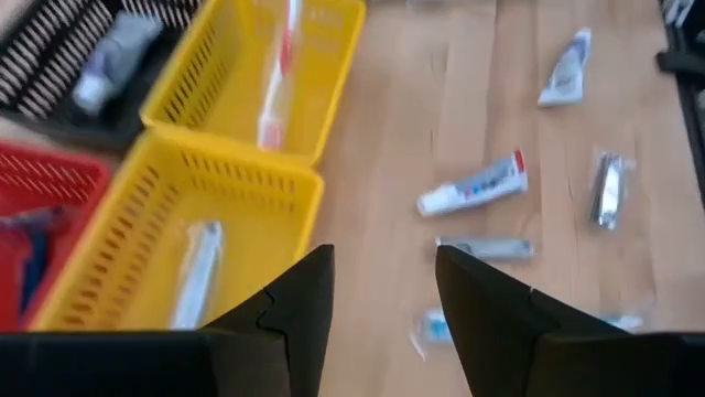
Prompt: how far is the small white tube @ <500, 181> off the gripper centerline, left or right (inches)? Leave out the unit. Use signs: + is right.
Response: 4.0

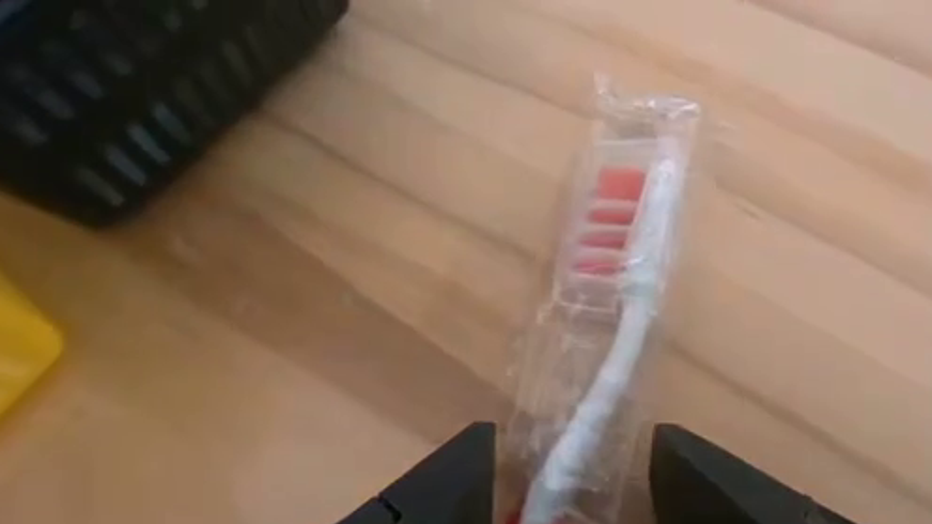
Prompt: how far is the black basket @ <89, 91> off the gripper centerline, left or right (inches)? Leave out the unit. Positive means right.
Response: -3.6

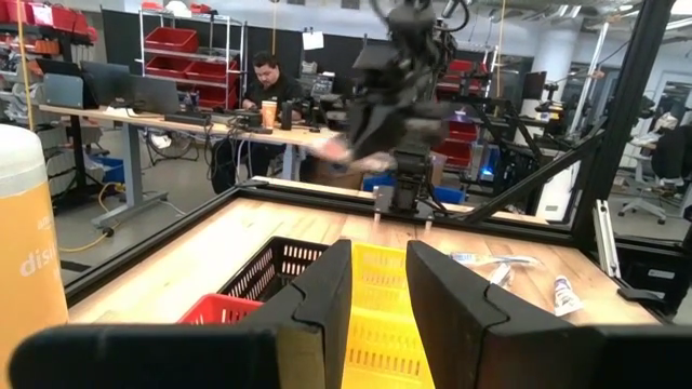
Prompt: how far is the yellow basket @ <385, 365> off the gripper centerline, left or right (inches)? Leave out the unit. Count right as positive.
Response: 1.0

